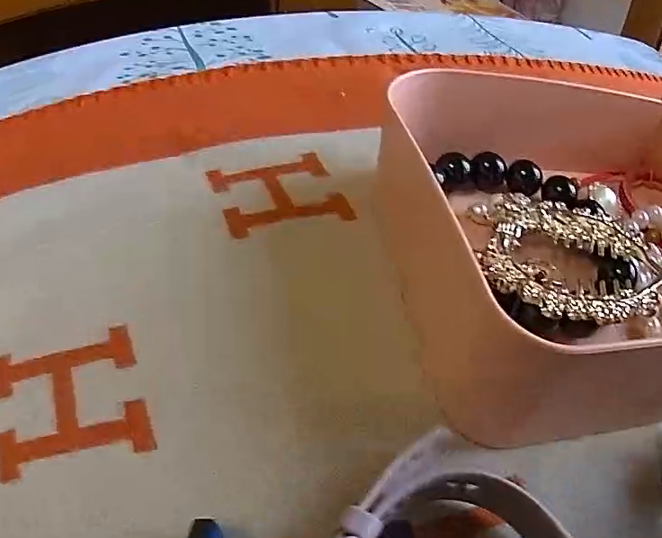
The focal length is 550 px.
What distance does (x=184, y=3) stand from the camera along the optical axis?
2.630ft

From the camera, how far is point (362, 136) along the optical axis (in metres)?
0.24

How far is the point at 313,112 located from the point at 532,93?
0.10 metres

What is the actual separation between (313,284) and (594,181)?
0.14 metres

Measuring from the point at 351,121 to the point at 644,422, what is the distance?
6.90 inches

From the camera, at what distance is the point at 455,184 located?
0.21 metres

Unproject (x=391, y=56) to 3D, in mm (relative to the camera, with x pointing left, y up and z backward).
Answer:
(-36, 126, -307)

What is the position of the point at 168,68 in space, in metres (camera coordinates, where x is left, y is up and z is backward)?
(0.087, 0.116, -0.289)

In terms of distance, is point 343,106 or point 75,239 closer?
point 75,239

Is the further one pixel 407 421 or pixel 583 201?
pixel 583 201

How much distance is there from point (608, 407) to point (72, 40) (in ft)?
3.02

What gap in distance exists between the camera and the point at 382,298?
0.17 meters

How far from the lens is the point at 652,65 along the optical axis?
40.1cm

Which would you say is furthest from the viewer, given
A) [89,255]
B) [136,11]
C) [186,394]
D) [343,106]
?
[136,11]

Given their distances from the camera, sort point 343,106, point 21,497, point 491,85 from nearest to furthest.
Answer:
point 21,497 < point 491,85 < point 343,106

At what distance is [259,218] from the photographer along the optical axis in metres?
0.20

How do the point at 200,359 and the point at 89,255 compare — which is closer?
the point at 200,359

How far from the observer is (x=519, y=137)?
0.721 feet

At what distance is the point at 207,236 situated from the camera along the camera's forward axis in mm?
189

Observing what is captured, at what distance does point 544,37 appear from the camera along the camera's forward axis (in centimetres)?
38.9

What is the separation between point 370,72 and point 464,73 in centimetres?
10.2

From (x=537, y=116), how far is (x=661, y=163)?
0.08m

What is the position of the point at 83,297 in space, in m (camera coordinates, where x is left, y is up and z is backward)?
(0.080, -0.007, -0.167)
